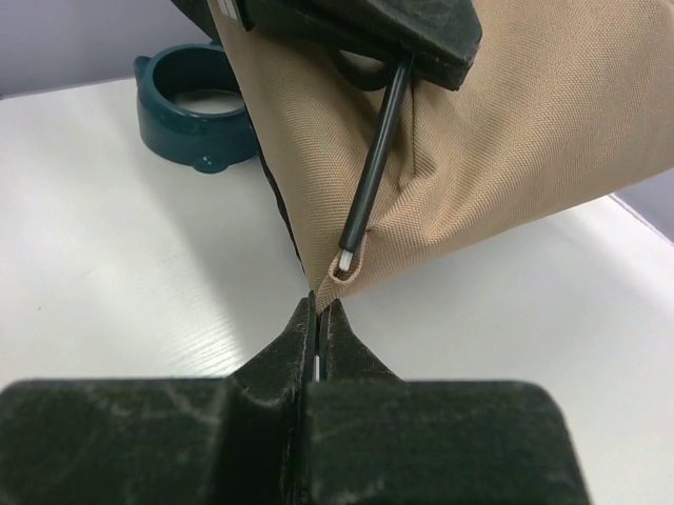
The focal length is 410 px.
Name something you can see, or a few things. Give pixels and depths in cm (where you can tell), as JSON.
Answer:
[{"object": "teal ring", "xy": [196, 117]}, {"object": "pole", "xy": [374, 168], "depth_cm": 12.4}]

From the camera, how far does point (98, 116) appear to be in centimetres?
50.2

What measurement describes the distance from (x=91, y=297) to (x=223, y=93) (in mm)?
338

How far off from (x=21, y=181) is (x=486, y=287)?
489mm

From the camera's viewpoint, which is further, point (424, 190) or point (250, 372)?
point (424, 190)

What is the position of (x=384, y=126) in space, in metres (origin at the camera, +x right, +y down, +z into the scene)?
(0.014, -0.039, 0.126)

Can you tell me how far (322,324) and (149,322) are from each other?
10.95 inches

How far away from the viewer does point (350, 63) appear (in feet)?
0.49

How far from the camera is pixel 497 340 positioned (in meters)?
0.39

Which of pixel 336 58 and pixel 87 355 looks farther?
pixel 87 355

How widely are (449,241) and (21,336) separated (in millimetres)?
347

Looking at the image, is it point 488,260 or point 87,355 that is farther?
point 488,260

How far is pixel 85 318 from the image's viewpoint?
33.9 centimetres

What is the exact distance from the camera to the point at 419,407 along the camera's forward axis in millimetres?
33

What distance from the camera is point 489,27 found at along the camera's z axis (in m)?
0.16

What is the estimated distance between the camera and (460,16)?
0.12m

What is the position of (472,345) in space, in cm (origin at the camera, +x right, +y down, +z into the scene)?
(12.1, 8.3, 37.8)

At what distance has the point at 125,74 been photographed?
0.60 m
